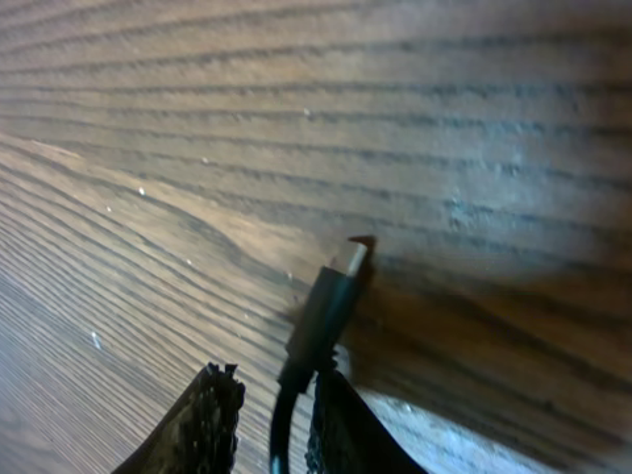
Prompt: Depth-wise, how much farther is the surface at (274, 273) than the surface at (200, 440)?
[1] 2.2 cm
[2] 0.5 cm
[3] 4.7 cm
[4] 1.0 cm
Response: [3]

Prompt: What's the camera depth reading for the surface at (70, 124)?
[1] 7.8 cm
[2] 23.8 cm
[3] 13.7 cm
[4] 4.5 cm
Response: [3]

Prompt: The surface at (11, 292): less than 40 cm from camera?
[1] Yes
[2] No
Response: [1]

Prompt: How far is the surface at (423, 141) from where the picture was taken?
[1] 4.4 cm
[2] 15.8 cm
[3] 2.3 cm
[4] 8.3 cm
Response: [4]

